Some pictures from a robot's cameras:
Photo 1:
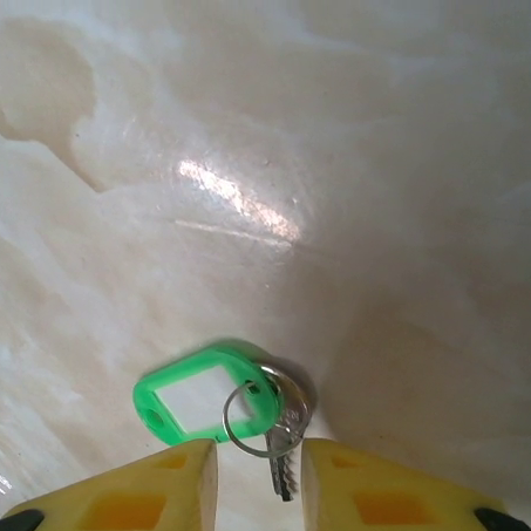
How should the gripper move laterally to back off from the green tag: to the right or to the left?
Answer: right
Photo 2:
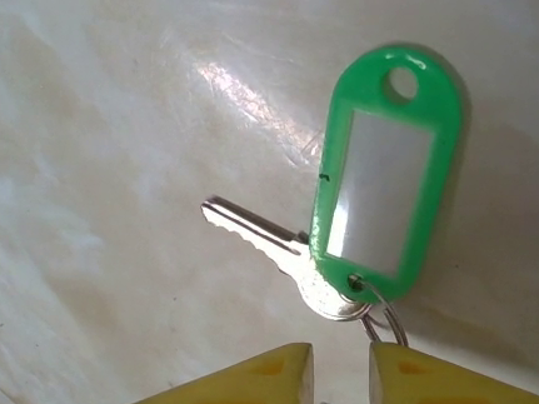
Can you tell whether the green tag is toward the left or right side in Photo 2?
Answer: right
